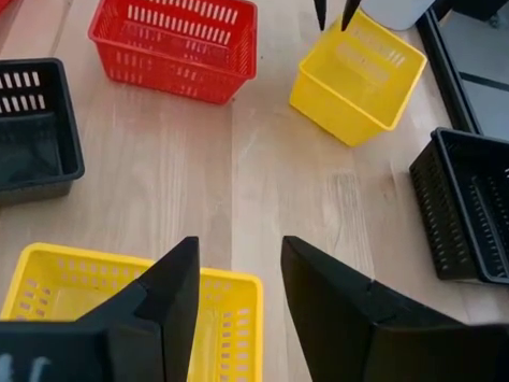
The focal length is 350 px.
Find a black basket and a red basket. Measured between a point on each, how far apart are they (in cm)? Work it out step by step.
Black basket: at (480, 194), depth: about 38.3 cm
Red basket: at (175, 41), depth: about 38.7 cm
Gap in the image plane: about 37.9 cm
Depth gap = 38.7 - 38.3 = 0.4 cm
Distance = sqrt(gap in the image plane^2 + depth gap^2) = sqrt(37.9^2 + 0.4^2) = 37.9 cm
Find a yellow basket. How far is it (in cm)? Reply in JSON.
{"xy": [361, 68], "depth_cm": 43.8}
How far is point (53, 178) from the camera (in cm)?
22.9
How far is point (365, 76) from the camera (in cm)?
44.0
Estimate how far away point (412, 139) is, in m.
0.413
